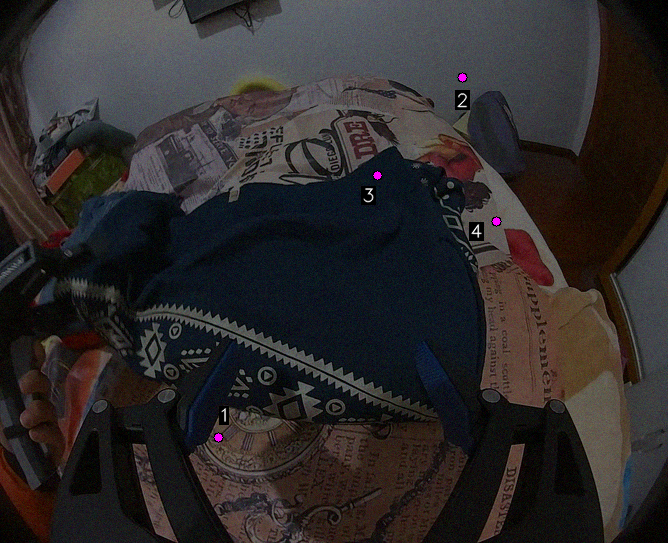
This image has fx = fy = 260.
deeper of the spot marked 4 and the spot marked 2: the spot marked 2
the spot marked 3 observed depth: 217 millimeters
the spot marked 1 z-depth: 155 millimeters
